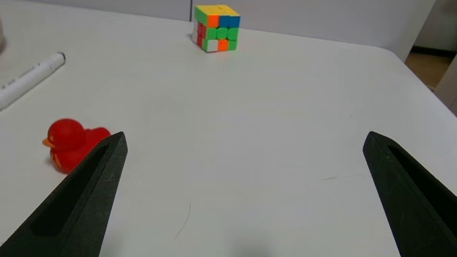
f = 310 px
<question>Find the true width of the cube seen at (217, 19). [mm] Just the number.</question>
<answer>72</answer>
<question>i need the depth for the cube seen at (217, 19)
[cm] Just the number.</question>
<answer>47.3</answer>
